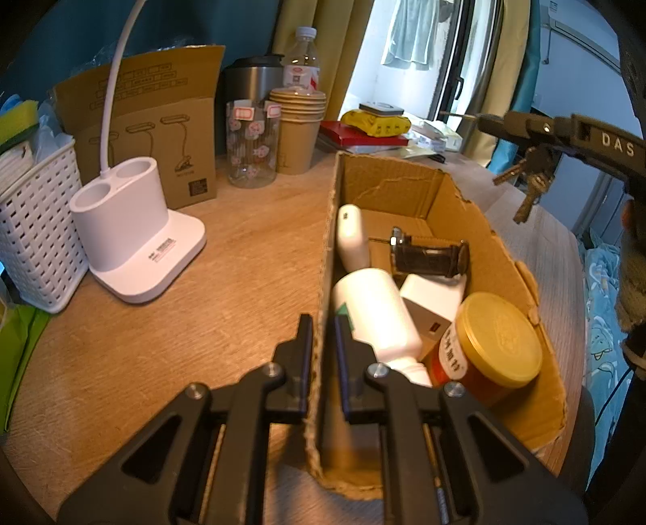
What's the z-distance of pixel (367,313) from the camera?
The camera is 12.8 centimeters from pixel (367,313).
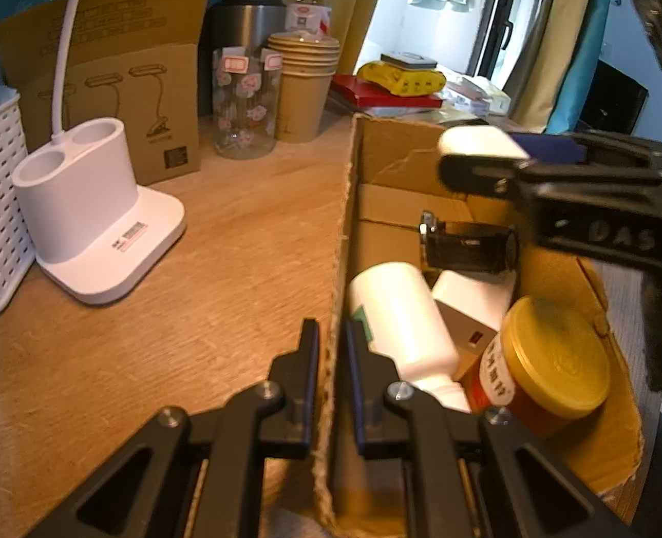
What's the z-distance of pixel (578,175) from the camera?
The camera is 7.9 centimeters from pixel (578,175).
